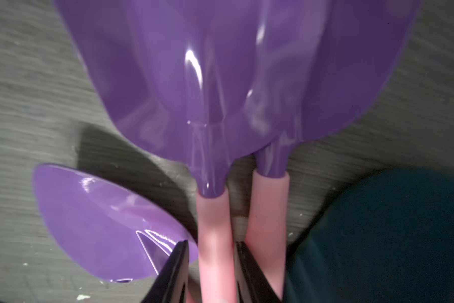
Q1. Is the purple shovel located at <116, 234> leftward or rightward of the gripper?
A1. For the purple shovel located at <116, 234>, it's left.

